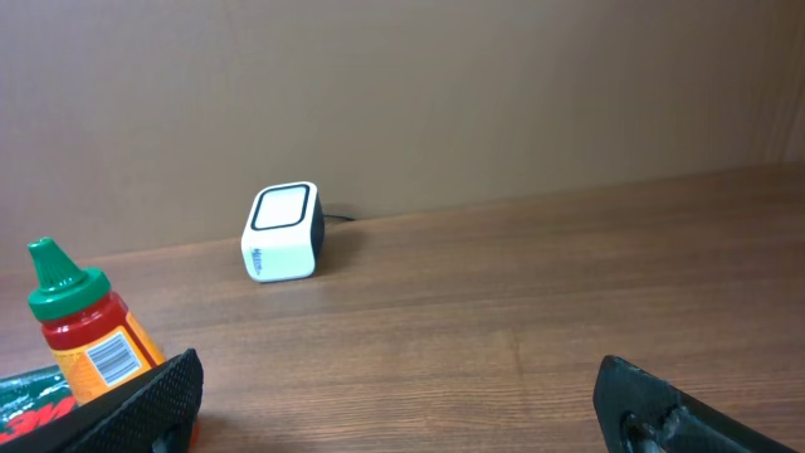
Along the approach direction, how far must the gripper still advance to reach the bottle at (105,351)? Answer: 12.2 centimetres.
how far is the bottle at (105,351) off the gripper centerline, left or right? Answer: 18.3 centimetres to the left.
